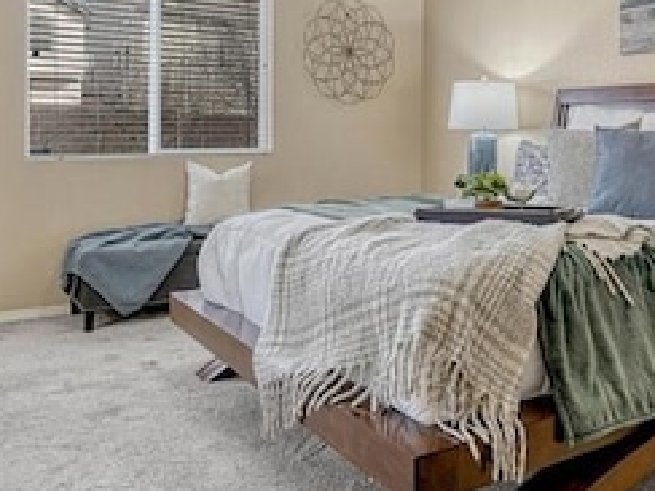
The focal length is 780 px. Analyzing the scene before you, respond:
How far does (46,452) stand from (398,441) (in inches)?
55.1

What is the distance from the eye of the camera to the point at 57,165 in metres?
4.45

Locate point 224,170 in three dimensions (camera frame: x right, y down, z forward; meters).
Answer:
(-0.64, -0.49, 4.92)

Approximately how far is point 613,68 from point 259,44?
2200mm

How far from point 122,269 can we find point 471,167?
2092mm

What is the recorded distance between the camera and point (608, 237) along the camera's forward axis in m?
2.18

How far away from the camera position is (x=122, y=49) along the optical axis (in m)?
4.57

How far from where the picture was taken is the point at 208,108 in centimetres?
488

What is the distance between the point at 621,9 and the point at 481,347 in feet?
9.42

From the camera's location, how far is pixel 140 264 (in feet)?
13.9

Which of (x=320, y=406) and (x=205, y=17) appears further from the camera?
(x=205, y=17)

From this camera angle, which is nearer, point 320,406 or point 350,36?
point 320,406

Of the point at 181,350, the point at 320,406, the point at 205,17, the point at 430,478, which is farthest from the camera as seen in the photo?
the point at 205,17

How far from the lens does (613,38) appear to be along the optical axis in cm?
407

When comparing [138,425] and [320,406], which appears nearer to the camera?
[320,406]

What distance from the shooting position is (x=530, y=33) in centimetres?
463

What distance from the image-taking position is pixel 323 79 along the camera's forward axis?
16.9 feet

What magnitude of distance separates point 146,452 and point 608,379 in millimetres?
1501

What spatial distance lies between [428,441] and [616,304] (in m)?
0.67

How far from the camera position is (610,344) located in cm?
203

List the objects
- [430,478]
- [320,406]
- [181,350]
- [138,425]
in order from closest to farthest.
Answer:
[430,478] < [320,406] < [138,425] < [181,350]

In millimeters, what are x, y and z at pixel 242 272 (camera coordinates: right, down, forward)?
(-288, 80, 2781)

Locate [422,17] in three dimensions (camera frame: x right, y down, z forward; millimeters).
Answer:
(700, -1672, 5507)
